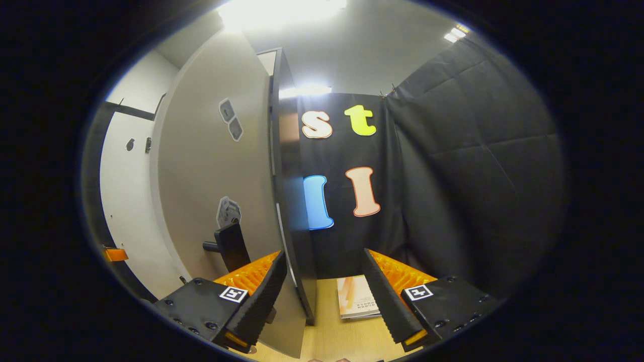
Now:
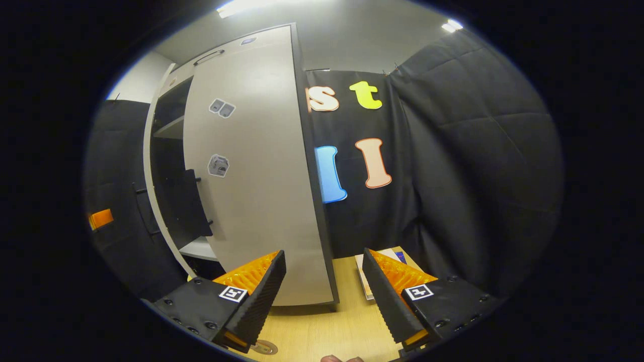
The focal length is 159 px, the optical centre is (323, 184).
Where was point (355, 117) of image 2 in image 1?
[348, 145]
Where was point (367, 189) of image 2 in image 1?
[355, 217]
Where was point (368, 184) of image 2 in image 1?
[356, 212]
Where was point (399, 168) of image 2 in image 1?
[389, 197]
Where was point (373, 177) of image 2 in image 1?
[361, 206]
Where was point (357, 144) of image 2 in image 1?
[347, 173]
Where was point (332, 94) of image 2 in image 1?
[326, 120]
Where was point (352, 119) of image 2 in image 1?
[345, 147]
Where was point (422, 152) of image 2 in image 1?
[413, 180]
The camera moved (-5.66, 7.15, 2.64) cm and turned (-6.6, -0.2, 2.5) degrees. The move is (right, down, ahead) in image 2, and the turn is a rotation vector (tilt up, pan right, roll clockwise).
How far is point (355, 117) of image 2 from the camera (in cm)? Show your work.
Match in image 1: (348, 145)
Lens distortion: too large to triangulate
Estimated depth ≈ 87.4 cm
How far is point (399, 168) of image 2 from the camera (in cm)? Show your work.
Match in image 1: (389, 197)
Lens distortion: small
Without the rotation = (389, 197) rotated by (6.6, 0.2, -2.5) degrees = (390, 176)
Shift in x = 390 - 399 = -9 px, too small to triangulate
Estimated depth ≈ 93.0 cm
